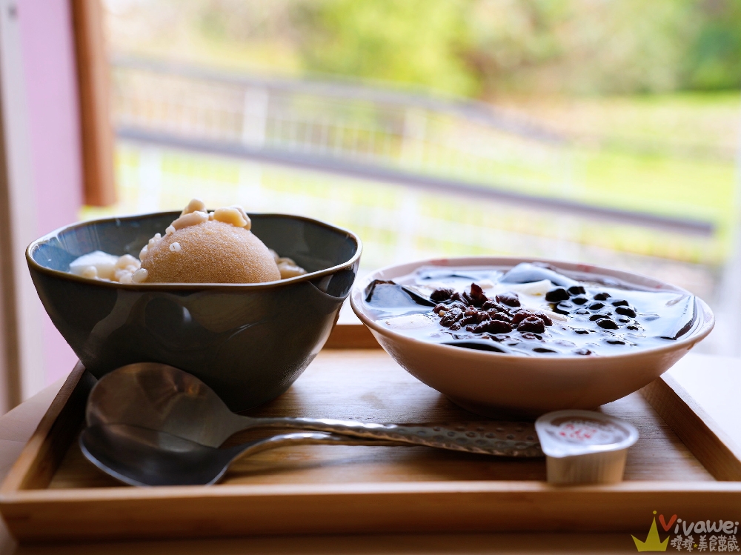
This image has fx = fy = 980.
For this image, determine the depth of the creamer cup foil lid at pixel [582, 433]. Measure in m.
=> 0.390 m.
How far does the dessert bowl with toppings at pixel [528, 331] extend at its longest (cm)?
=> 15.5 cm.
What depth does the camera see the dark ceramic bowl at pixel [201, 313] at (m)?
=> 0.403 m.
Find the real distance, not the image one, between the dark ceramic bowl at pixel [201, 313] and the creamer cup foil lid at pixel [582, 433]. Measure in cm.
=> 16.2 cm.
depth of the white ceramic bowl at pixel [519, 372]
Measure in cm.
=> 40.0 cm.
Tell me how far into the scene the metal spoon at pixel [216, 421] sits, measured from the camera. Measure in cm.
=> 41.7 cm.
